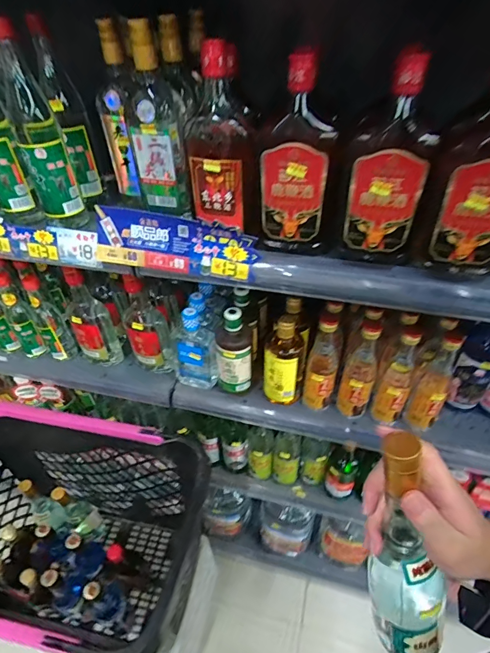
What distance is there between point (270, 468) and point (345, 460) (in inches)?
7.17

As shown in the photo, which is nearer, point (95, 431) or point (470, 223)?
point (470, 223)

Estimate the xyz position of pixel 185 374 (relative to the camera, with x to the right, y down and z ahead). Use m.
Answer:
(-0.124, 0.100, 0.799)

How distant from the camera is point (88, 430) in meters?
0.828

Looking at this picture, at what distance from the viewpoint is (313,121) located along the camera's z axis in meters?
0.422

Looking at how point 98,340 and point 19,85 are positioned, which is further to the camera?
point 98,340

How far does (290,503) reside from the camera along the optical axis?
0.963 meters

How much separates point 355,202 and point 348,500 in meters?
0.740

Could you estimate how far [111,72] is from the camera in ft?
1.801

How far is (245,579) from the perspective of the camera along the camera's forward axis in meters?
1.187

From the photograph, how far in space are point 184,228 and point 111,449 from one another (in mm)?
587

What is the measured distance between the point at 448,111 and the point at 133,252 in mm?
450

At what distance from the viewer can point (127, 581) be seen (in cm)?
93.7

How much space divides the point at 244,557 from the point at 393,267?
1.051 metres

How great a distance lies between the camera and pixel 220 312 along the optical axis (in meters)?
0.784

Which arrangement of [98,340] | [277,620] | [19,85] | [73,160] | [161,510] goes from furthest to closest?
[277,620]
[161,510]
[98,340]
[73,160]
[19,85]

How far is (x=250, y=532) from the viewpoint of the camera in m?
1.225

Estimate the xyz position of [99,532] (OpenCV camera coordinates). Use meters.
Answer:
(-0.400, 0.566, 1.058)

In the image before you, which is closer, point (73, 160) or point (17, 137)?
point (17, 137)

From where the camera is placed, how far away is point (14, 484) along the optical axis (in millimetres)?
954

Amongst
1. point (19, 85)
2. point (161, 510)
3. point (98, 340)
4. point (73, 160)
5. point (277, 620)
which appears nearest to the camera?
point (19, 85)

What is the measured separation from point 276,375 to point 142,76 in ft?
1.628

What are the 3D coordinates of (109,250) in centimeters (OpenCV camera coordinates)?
(-19.9, -11.3, 56.7)
